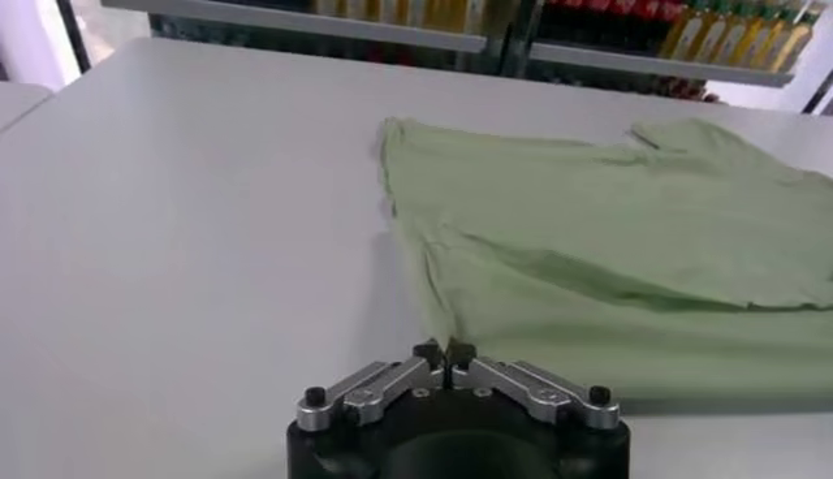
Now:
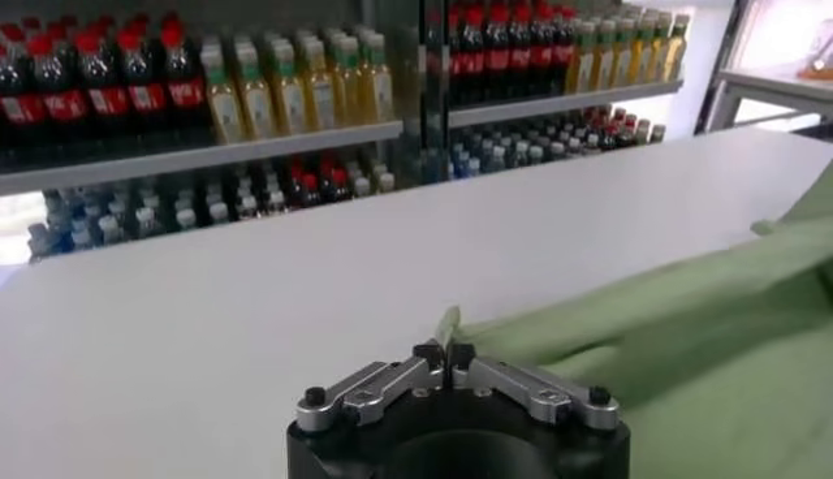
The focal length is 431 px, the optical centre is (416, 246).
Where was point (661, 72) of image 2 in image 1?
[772, 60]
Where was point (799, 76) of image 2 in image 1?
out of view
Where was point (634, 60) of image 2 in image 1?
[746, 39]
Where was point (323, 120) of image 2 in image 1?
[412, 16]
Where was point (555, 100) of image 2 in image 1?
[646, 60]
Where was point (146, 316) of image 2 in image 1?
[227, 91]
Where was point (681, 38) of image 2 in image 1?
[808, 27]
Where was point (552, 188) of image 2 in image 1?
[606, 108]
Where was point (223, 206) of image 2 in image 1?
hidden
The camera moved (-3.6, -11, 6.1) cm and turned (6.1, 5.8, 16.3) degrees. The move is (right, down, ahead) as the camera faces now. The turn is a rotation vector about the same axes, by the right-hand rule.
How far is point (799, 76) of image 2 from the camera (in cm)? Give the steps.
Same point in image 1: out of view, so can't triangulate
Depth by eye: about 118.2 cm
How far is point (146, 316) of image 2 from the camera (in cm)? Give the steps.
Same point in image 1: (227, 91)
Lens distortion: small
With the camera's turn undone = (227, 91) rotated by (-6.1, -5.8, -16.3) degrees = (147, 200)
Parallax in y = 200 - 316 = -116 px
Pixels from centre = 200 - 246 = -46 px
Depth = (focal length * move down - pixels from centre * move ahead) / parallax = (431 * (-11) - (-46) * 6.1) / (-116) = (-4741 - (-280.6)) / (-116) = -4460.4 / (-116) = 38.5 cm
